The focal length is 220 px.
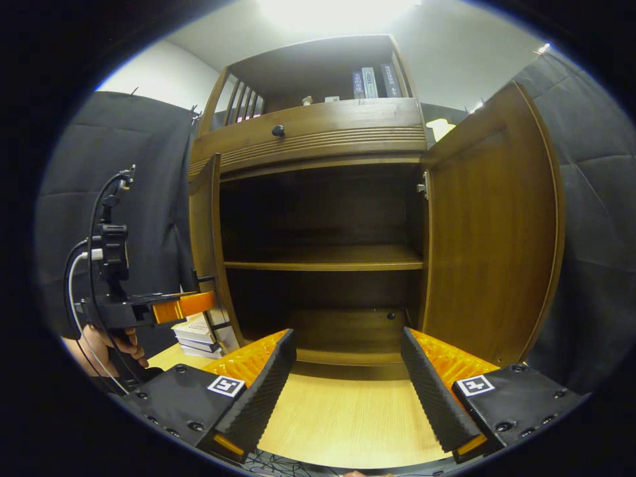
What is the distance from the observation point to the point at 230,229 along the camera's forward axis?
646 mm

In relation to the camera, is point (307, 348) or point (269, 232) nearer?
point (307, 348)

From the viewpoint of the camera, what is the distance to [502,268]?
124mm

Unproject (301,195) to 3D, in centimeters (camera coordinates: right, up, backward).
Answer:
(-6.4, 17.6, -76.2)

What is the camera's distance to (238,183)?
510mm

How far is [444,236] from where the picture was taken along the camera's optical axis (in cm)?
26.4

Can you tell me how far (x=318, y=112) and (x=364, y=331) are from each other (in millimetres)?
684

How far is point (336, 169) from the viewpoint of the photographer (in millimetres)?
419

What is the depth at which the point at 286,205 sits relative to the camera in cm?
77.9

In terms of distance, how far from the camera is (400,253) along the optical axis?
46.9cm

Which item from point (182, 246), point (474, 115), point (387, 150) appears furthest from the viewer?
point (182, 246)

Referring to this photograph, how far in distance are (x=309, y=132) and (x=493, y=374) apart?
18.32 inches

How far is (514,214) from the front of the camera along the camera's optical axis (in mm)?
107

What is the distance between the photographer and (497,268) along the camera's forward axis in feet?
0.436

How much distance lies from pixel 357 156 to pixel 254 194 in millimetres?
517

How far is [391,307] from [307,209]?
0.530m

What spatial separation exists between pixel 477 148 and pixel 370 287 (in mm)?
699

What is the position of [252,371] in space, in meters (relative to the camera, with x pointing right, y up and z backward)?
(-0.038, -0.078, -0.088)

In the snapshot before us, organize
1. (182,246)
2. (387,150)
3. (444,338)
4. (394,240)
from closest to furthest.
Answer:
(444,338)
(387,150)
(394,240)
(182,246)

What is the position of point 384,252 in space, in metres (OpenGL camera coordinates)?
(0.163, -0.038, -0.504)

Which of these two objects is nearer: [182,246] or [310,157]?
[310,157]

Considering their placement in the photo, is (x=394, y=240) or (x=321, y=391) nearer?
(x=321, y=391)

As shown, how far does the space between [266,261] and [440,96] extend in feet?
4.924
